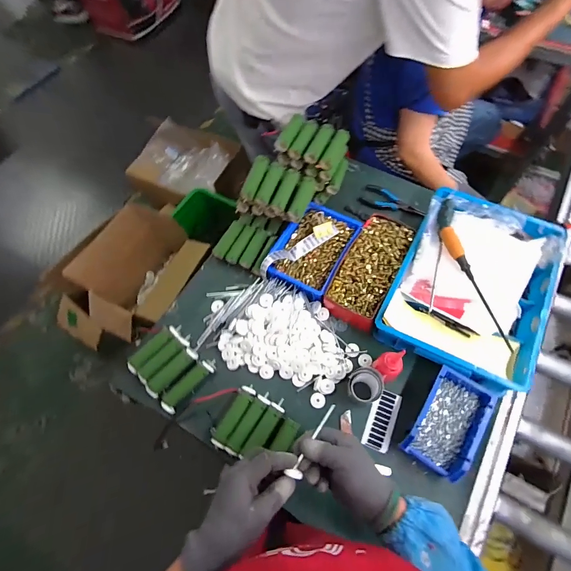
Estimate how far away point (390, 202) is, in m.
0.781
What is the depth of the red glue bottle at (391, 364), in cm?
58.6
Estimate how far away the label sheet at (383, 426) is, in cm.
59.8
